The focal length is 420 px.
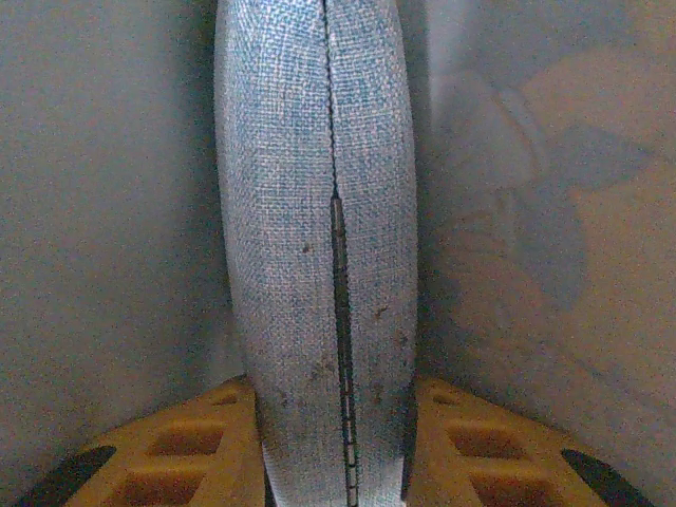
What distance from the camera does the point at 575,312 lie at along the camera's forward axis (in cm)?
6.2

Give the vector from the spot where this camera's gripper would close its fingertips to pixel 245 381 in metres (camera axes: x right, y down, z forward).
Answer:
(-0.019, -0.007, -0.009)

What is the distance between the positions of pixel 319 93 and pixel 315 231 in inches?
0.82

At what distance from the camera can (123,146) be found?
65 mm

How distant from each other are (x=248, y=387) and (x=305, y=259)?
0.109 feet

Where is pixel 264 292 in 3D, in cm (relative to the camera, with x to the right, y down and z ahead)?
(-1.2, 0.7, 6.8)

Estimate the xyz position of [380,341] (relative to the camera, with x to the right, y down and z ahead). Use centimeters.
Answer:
(0.8, 1.6, 7.4)

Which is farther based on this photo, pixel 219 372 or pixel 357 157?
pixel 219 372

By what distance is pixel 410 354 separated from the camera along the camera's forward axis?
79 millimetres

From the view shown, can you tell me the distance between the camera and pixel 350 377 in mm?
75

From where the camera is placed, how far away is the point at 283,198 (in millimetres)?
63

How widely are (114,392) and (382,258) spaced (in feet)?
0.162

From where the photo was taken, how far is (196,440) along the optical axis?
0.237ft

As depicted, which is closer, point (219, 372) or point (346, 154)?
point (346, 154)

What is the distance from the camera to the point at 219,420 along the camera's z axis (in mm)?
72

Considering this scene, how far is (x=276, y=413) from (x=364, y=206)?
39 millimetres

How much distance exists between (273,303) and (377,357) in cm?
2.2

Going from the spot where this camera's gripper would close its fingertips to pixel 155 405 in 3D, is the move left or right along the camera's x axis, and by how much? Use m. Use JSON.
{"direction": "left", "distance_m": 0.034}

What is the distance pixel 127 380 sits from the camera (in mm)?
70

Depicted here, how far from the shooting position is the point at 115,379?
6.8 cm

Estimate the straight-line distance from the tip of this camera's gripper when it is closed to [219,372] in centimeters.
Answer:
2.8

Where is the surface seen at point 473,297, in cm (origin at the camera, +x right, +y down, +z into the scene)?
(2.7, 0.9, 8.0)

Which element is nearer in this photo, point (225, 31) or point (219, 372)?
point (225, 31)
